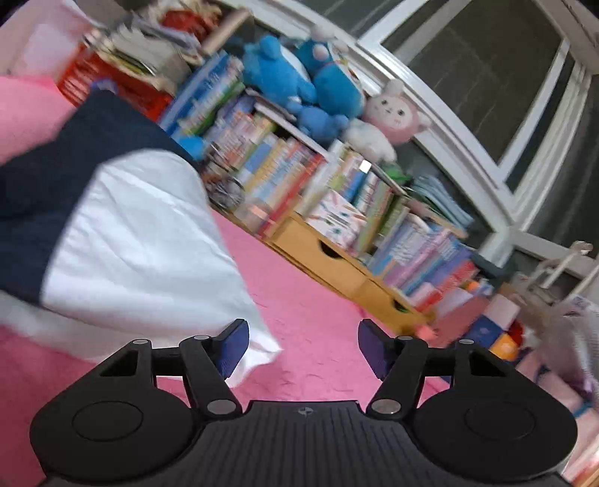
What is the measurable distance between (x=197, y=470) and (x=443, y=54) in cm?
113.8

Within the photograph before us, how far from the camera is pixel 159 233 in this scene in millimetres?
155

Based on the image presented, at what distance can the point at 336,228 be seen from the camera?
0.608 m

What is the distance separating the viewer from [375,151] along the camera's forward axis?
0.620 m

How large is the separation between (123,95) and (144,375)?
643 mm

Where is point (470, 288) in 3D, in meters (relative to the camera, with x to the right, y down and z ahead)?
(0.445, 0.080, 0.659)

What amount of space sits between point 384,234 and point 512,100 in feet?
2.860

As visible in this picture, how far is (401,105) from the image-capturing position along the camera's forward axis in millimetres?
618

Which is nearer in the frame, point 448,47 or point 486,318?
point 486,318

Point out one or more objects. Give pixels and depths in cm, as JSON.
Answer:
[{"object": "garment", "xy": [124, 232], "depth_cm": 14.1}]

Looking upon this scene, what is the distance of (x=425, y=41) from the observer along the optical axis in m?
0.638

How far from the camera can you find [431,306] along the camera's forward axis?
708mm

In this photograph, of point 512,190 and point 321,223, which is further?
point 512,190

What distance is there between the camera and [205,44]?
44.5 cm

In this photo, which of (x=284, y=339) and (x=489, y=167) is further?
(x=489, y=167)

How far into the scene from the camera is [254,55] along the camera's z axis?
0.487m

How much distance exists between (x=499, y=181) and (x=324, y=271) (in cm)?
70.1

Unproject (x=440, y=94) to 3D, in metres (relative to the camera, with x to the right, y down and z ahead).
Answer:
(0.453, -0.552, 0.743)
